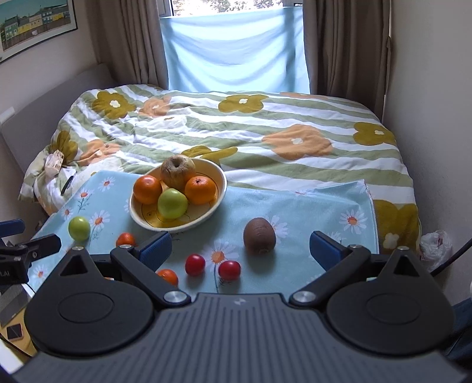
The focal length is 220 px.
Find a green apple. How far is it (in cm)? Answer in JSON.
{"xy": [173, 204], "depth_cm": 36.5}
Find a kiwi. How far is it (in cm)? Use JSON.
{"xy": [259, 234], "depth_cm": 31.8}
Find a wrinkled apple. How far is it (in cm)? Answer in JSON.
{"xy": [177, 169], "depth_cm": 40.9}
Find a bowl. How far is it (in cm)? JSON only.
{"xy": [146, 216], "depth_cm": 39.7}
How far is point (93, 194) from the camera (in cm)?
47.4
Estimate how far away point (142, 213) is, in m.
0.401
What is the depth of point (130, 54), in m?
1.377
